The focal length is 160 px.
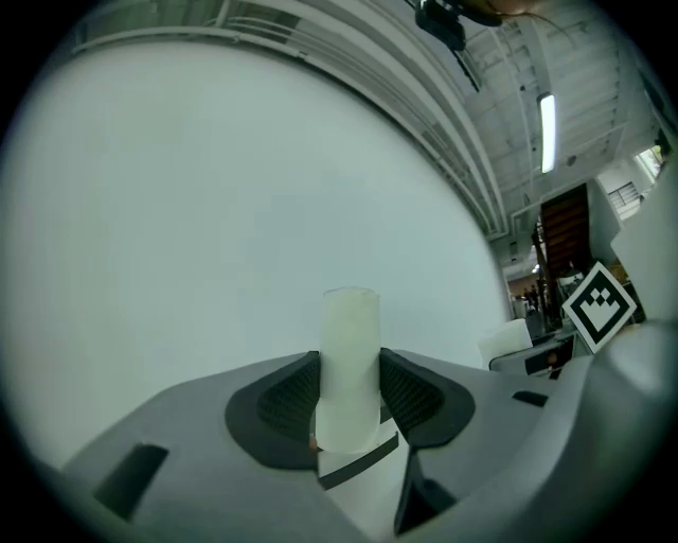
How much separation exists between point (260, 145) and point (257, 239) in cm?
19.2

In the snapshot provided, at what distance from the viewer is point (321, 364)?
104 millimetres

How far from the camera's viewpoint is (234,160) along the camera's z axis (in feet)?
0.636

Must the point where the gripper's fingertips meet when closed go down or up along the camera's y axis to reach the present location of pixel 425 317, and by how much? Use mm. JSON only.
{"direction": "down", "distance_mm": 59}

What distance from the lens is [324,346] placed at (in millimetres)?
106

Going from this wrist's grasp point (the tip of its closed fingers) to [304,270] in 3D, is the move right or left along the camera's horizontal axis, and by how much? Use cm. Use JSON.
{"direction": "left", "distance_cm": 6.1}

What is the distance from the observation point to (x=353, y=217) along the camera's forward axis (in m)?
0.299

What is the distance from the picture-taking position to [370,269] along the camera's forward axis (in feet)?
0.940

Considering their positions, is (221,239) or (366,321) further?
(221,239)

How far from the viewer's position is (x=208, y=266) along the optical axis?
0.497 ft

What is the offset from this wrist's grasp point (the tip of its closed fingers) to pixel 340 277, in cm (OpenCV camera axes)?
(-1.1, -4.3, 13.7)

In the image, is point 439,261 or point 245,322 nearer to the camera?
point 245,322

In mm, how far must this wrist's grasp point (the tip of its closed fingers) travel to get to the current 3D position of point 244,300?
136

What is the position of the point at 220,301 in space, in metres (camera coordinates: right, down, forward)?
(-0.136, 0.034, 0.152)

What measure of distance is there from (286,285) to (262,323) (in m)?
0.056

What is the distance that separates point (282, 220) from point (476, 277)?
40.77 inches

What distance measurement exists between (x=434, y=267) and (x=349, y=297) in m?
0.439

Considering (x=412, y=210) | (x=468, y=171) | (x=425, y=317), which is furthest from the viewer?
(x=468, y=171)

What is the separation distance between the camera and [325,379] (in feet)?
0.330

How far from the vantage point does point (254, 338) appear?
161mm

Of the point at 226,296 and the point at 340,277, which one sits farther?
the point at 340,277

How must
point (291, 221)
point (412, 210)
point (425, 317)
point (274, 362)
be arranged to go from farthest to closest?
point (412, 210) > point (425, 317) > point (291, 221) > point (274, 362)

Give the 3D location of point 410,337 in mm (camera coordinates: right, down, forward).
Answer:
(140, 139, 302)

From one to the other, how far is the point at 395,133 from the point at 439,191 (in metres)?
0.515

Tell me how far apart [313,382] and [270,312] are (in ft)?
0.357

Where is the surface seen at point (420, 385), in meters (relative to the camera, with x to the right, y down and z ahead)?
(0.038, 0.057, 0.065)

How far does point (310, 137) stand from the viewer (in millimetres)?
308
